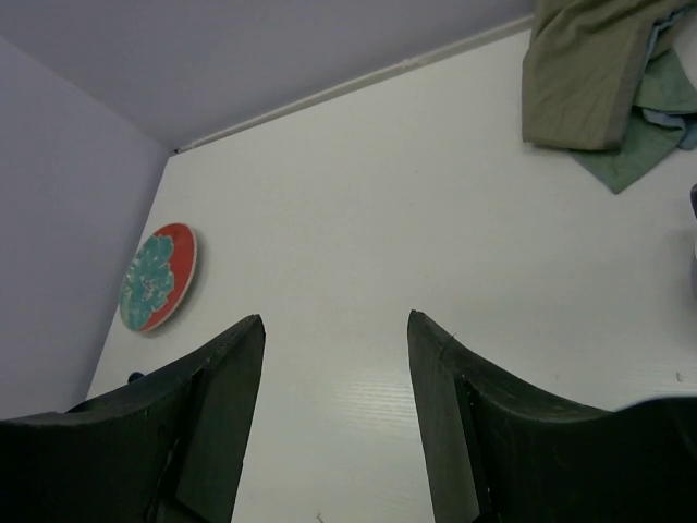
- For my depth test, please say which of pixel x=364, y=466 and pixel x=184, y=329 is the farther object. Reply in plain English.
- Pixel x=184, y=329 sits farther back.
- Estimate the camera's range to pixel x=370, y=165. (Unit: m) No need to be exact. Reply in plain English.
- Somewhere near 0.60 metres.
- Compute the depth of pixel x=120, y=216 in camera coordinates. (Unit: m) No need to be exact. Reply in plain English.
- About 0.90 metres from the camera.
- What's the straight distance from the teal cloth at x=648, y=131 over to pixel x=667, y=113? (Unit: m) No need to be exact. Reply in plain English.
- Looks like 0.02 metres.
- How far into the scene is the teal cloth at x=648, y=131, counting from the camera? (Unit: m) No need to be exact. Reply in plain English.
- Estimated at 0.41 metres.
- Is pixel x=667, y=113 more than 0.76 metres from where the picture was taken?
- nope
- For pixel x=497, y=214 and pixel x=613, y=371, whose distance to the camera is larger? Reply in plain English.
- Probably pixel x=497, y=214.
